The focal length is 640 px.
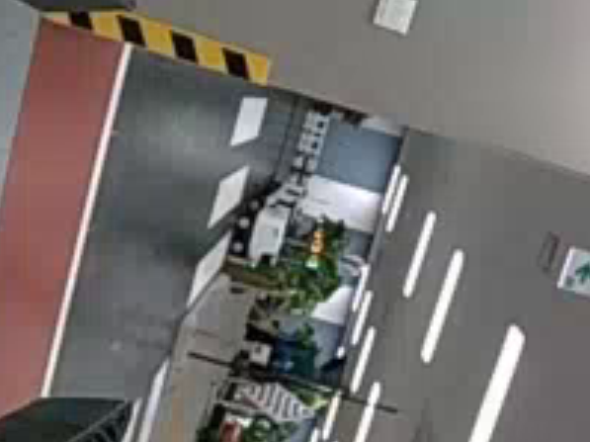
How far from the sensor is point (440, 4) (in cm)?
214.4

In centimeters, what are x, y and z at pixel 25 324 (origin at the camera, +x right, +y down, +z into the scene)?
(-126.1, 49.0, 322.6)

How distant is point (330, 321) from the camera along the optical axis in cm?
822.0

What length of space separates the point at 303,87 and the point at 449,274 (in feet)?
14.479

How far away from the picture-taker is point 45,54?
2.936 m

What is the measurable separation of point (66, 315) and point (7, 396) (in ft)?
1.494

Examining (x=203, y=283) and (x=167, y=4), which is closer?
(x=167, y=4)

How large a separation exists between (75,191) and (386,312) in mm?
5217

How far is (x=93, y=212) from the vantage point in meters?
3.294

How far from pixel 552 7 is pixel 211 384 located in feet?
21.907

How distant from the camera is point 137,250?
13.836ft

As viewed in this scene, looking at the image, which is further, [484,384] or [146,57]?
[484,384]

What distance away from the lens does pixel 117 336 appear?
4.308 meters

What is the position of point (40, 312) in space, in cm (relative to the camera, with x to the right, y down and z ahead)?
(-119.3, 43.5, 322.1)

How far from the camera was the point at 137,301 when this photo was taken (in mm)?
4510

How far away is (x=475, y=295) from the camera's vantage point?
5442mm

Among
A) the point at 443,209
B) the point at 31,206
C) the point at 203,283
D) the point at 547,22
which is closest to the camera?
the point at 547,22

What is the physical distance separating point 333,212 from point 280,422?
108.52 inches

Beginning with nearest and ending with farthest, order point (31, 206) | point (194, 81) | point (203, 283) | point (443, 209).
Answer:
point (31, 206)
point (194, 81)
point (203, 283)
point (443, 209)

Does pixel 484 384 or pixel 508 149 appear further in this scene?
pixel 484 384

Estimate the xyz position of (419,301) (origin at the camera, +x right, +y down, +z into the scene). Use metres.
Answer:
(1.445, 0.921, 7.294)

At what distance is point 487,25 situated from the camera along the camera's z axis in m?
2.141

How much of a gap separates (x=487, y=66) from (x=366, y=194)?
5.815 metres
